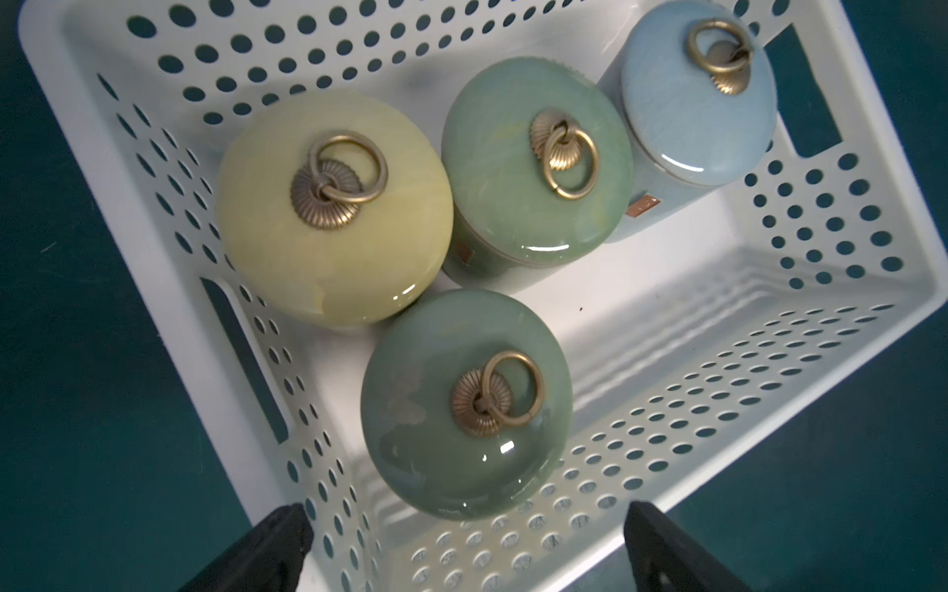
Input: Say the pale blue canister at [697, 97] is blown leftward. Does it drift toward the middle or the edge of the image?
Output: the middle
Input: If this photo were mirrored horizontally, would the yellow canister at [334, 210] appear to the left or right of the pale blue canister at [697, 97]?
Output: right
